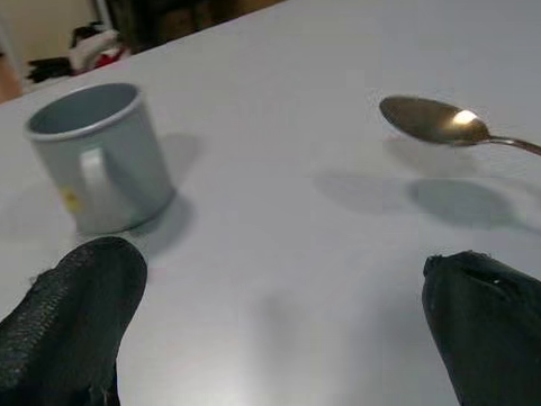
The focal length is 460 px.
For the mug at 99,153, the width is 7.4 cm.
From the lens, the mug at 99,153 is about 27.3 cm away.
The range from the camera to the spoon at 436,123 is 25.7 cm.
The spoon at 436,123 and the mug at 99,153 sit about 19.5 cm from each other.
